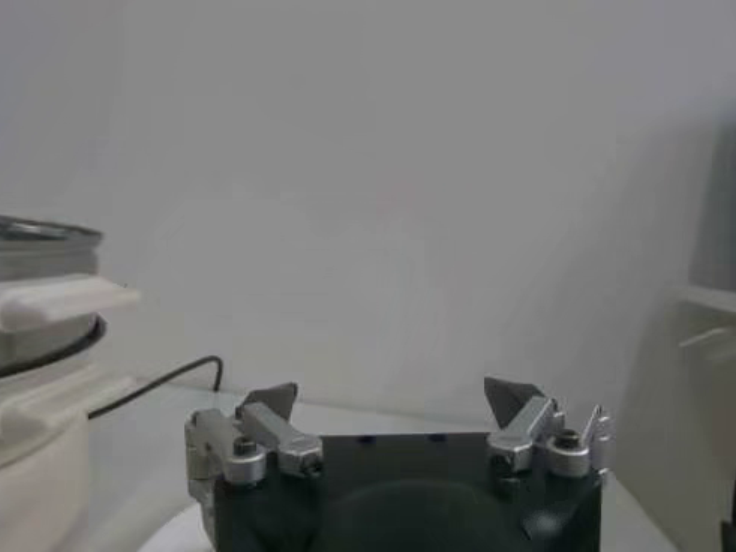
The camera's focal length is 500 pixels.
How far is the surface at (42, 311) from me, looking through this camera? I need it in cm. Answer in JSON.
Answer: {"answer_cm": 26.1}
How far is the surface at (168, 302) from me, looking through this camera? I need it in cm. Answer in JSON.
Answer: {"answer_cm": 67.7}
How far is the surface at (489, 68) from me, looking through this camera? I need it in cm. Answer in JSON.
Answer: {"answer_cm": 62.4}
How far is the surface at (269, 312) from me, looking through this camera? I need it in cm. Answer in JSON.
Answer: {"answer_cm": 67.1}
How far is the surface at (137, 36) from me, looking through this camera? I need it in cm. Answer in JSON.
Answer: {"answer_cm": 64.3}
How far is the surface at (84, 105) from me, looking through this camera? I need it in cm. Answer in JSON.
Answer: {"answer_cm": 65.8}
